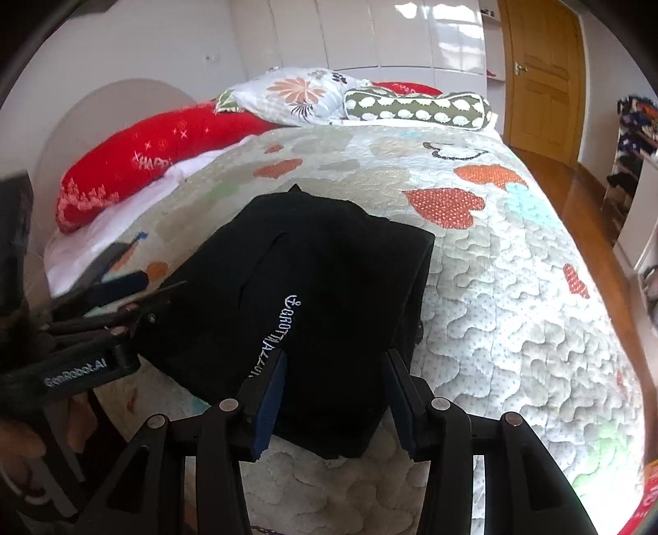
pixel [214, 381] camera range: 12.8 centimetres.
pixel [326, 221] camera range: 18.2 centimetres.
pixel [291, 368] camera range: 12.7 centimetres.
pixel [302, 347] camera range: 13.3 centimetres.
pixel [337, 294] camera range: 14.7 centimetres.
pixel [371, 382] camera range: 11.7 centimetres.
